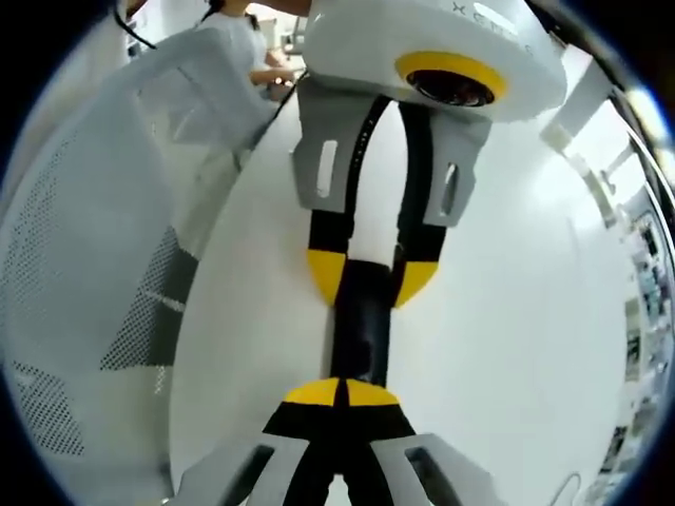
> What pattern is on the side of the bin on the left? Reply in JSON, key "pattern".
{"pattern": "grid of small perforated holes"}
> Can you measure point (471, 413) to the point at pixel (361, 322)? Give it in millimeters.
approximately 133 mm
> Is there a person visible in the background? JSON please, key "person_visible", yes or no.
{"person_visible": "yes"}
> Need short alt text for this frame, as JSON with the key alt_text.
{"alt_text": "Two robot grippers with yellow-tipped fingers meeting at a dark object over a white surface"}
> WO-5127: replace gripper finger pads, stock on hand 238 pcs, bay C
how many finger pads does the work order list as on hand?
The work order lists 238 pcs on hand.
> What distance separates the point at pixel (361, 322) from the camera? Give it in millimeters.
approximately 139 mm
